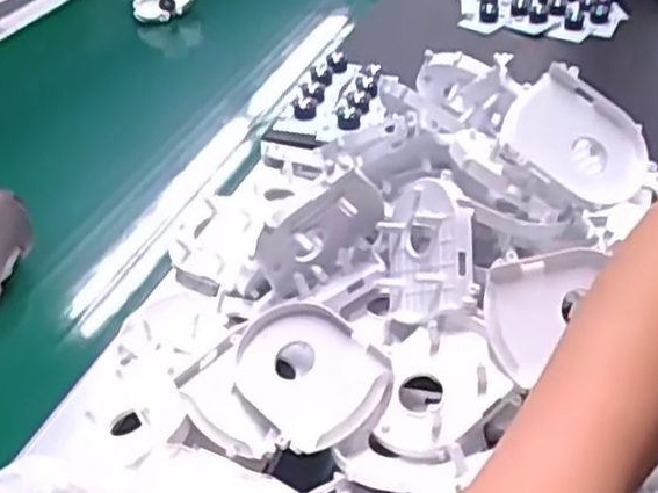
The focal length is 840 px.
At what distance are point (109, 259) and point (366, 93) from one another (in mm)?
281

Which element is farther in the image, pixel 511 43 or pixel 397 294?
pixel 511 43

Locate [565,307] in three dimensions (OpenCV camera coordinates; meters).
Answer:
(0.128, 0.033, 0.450)

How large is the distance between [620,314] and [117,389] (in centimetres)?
28.1

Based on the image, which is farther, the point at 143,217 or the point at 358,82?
the point at 358,82

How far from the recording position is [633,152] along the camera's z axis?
47.8 cm

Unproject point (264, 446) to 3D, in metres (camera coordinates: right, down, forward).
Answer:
(-0.034, 0.104, 0.431)

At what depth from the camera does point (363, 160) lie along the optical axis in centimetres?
54.5

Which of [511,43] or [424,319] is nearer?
[424,319]

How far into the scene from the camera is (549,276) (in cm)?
44.3

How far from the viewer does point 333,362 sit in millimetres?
447

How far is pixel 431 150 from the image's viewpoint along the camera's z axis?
0.531m

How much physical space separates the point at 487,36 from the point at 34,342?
0.605 metres

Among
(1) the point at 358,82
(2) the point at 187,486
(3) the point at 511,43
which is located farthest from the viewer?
(3) the point at 511,43

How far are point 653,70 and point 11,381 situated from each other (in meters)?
0.735

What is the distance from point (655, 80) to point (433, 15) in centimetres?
28.4

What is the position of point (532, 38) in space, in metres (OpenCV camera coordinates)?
(0.216, -0.220, 0.906)

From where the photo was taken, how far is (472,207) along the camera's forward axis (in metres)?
0.470

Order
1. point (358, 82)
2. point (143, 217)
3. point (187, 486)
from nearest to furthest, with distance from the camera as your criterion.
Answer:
point (187, 486) → point (143, 217) → point (358, 82)

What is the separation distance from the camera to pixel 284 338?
463 millimetres

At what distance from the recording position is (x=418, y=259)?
478mm

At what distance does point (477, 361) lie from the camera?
0.448 meters

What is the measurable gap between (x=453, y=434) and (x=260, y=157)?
0.303m
